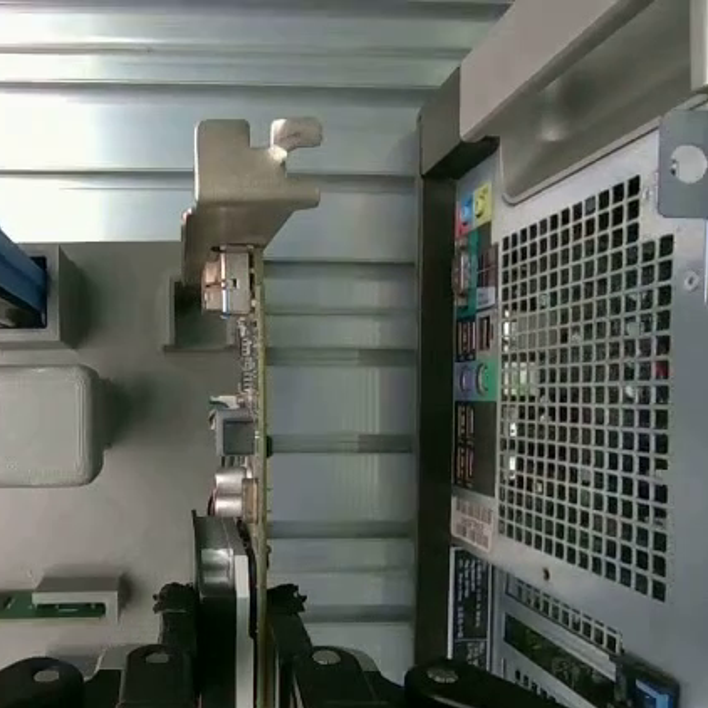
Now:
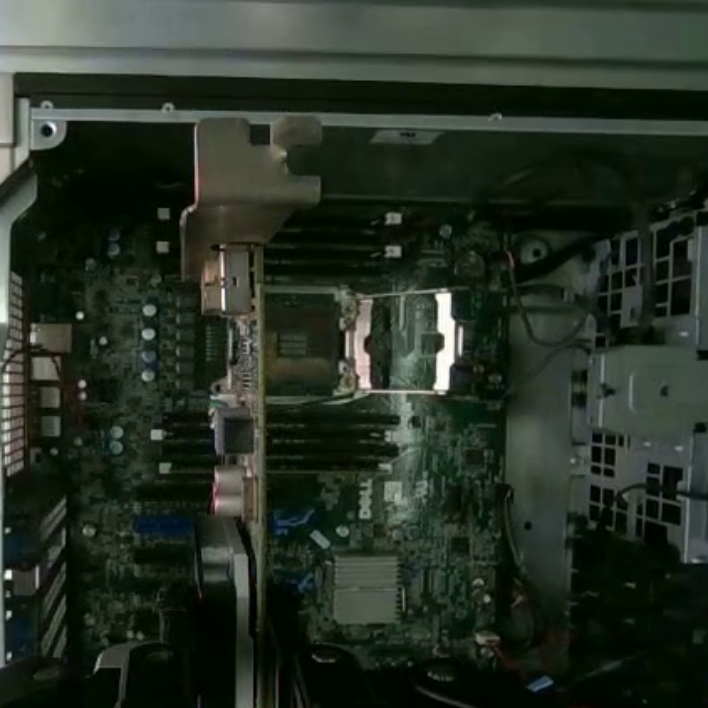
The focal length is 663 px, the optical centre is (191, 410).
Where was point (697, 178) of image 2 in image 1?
out of view
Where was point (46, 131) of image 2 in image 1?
out of view
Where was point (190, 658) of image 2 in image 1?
on the gripper
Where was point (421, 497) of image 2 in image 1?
out of view
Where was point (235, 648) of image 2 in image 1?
moved
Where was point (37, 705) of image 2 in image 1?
on the gripper
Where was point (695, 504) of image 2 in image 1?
out of view
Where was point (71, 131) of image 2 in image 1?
out of view
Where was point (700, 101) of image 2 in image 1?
out of view
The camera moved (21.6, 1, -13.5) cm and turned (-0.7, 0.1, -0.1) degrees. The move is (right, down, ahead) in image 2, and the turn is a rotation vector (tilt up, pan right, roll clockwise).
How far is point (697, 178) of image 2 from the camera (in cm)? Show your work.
Match in image 1: out of view, so can't triangulate
Depth ≈ 36.5 cm
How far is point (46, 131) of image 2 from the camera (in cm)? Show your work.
Match in image 1: out of view, so can't triangulate
Depth ≈ 27.6 cm
